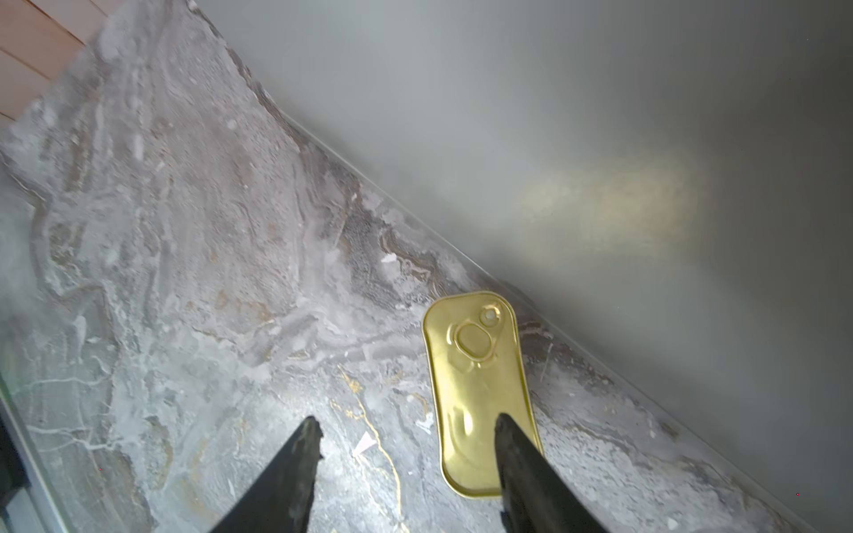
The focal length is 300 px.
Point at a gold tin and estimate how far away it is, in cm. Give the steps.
Location: (469, 323)
Edge pixels: (434, 401), (527, 388)
Apparent span = sqrt((527 - 434)**2 + (401 - 388)**2) = 94 px
Real span ~ 5.2 cm
Depth = focal length * real span / apparent span = 300 * 5.2 / 94 = 16.6 cm
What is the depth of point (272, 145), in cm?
29.0
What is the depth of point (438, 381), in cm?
17.4
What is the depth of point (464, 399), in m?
0.169
